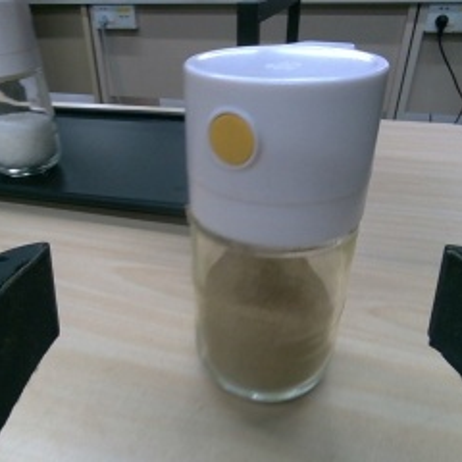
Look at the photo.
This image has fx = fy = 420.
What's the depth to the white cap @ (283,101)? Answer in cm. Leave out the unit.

10.3

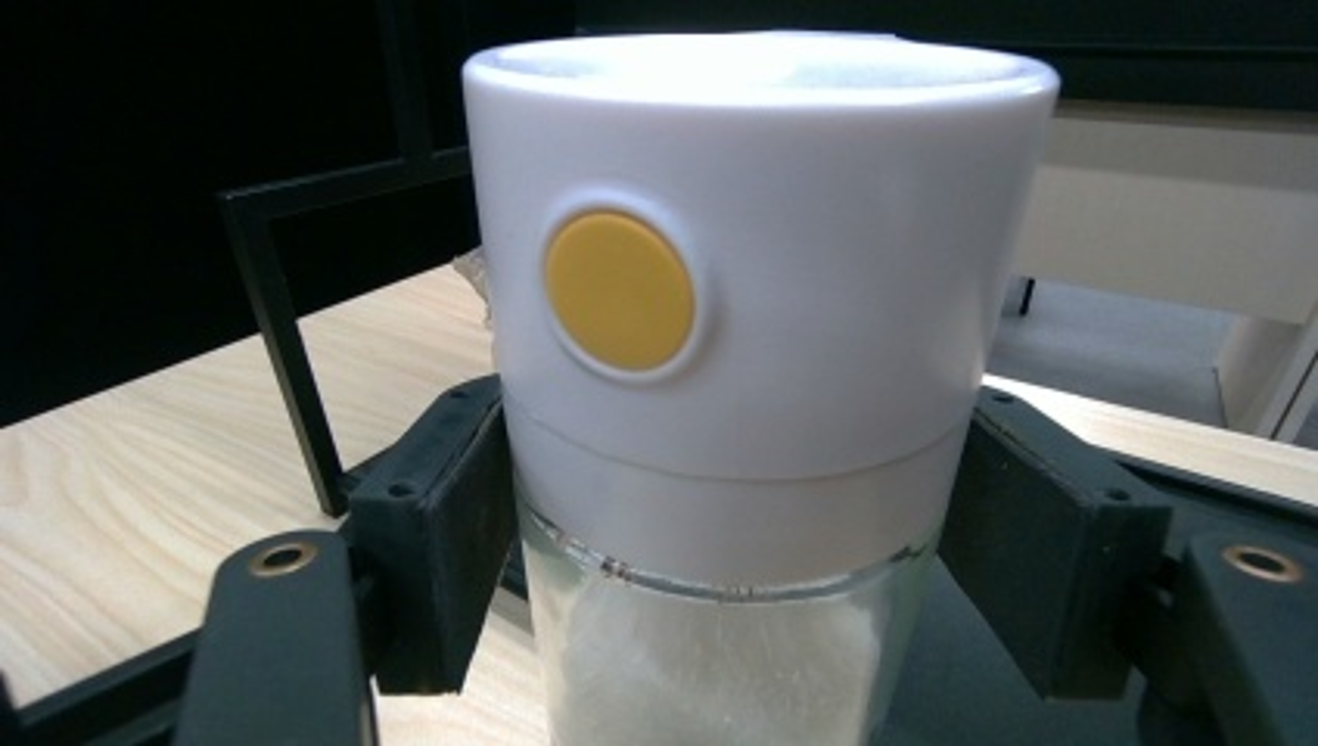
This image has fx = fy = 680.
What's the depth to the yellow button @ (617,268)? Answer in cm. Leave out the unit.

4.8

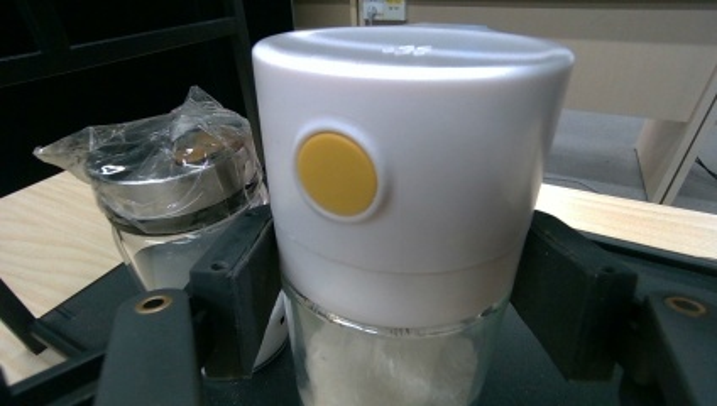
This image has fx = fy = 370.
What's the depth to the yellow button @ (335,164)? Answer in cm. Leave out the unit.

4.8

